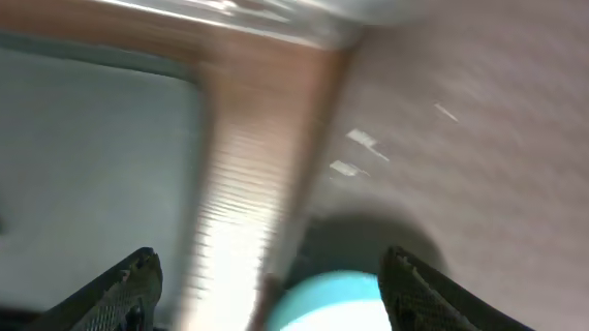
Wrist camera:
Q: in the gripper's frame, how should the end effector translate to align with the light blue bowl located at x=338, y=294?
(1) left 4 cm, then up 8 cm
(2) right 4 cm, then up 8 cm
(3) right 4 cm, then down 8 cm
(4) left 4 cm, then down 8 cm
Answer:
(3)
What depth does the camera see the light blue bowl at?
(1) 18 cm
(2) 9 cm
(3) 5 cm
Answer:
(1)
